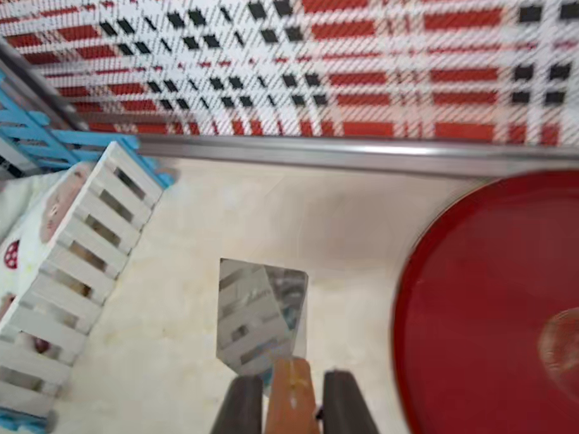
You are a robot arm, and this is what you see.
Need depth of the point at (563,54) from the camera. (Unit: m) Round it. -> 0.37 m
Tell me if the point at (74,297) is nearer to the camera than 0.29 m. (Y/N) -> N
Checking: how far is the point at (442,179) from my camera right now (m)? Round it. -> 0.45 m
